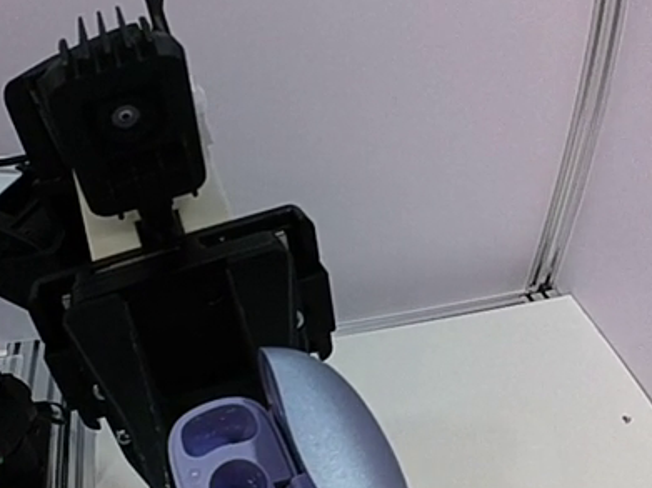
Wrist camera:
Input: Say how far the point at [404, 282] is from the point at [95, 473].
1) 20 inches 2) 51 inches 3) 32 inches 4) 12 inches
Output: 1
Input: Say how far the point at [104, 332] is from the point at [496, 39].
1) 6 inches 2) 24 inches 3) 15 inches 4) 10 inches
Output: 2
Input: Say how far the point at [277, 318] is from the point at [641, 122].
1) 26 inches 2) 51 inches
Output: 1
